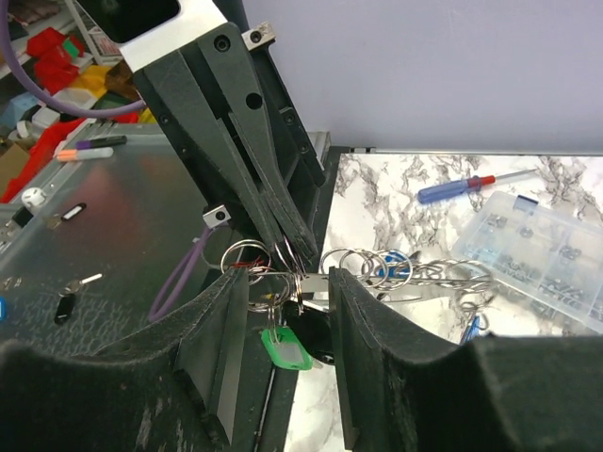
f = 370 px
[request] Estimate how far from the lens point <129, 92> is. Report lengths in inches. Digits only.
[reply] 81.4
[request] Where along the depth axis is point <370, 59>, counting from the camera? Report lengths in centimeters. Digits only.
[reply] 60.4
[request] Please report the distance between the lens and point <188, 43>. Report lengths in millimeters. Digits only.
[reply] 184
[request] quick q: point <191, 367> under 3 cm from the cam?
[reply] no
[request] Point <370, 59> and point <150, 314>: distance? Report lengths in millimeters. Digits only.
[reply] 515
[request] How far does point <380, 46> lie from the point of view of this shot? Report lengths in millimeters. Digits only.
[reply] 585
